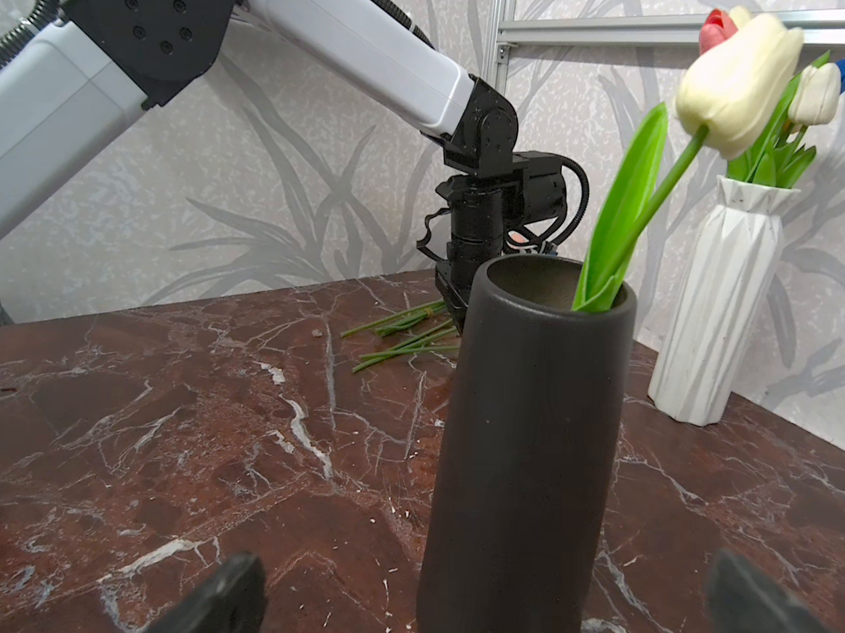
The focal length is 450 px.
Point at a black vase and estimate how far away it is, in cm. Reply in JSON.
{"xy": [523, 465], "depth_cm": 18.9}
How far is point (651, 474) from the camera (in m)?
0.422
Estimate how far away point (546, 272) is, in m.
0.225
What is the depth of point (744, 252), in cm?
42.6
